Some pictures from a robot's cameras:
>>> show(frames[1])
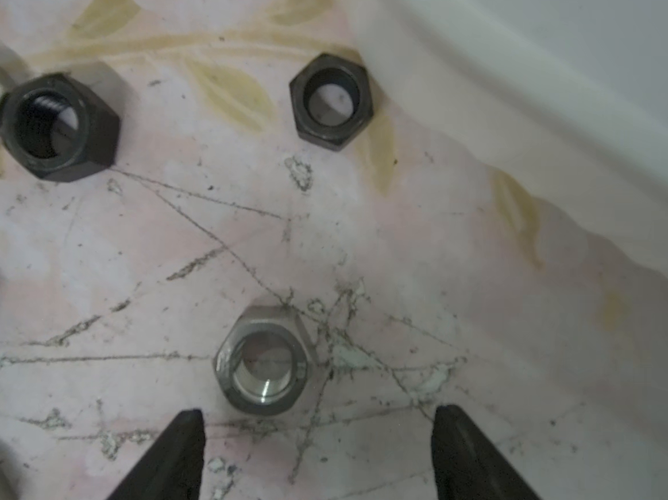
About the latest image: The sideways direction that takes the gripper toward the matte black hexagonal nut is left.
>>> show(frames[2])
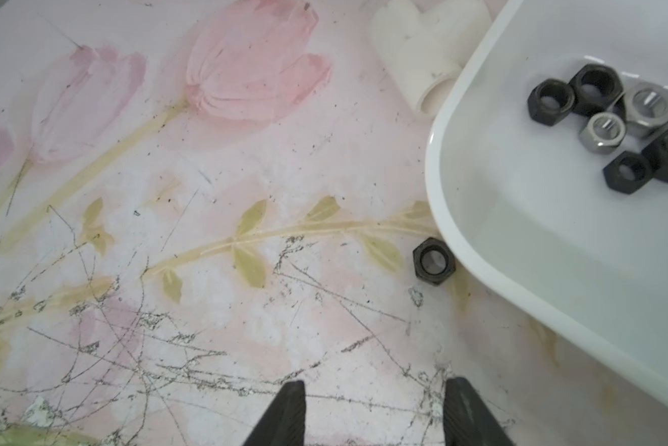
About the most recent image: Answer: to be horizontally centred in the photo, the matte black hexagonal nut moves left.
